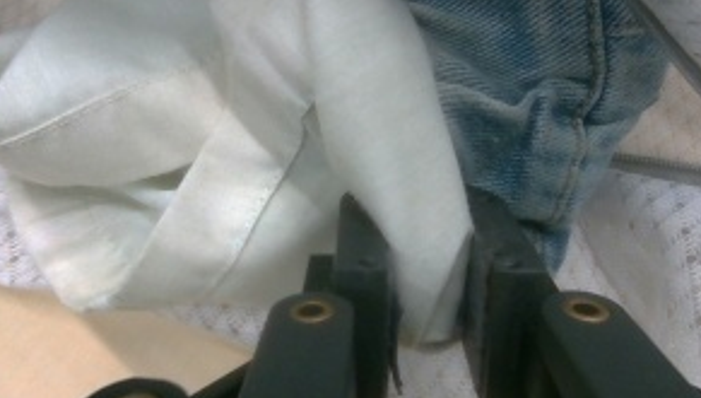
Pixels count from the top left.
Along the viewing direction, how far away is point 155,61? 90 mm
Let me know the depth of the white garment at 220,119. 93 mm
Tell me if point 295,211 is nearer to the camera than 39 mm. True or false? false
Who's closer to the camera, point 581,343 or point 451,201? point 581,343
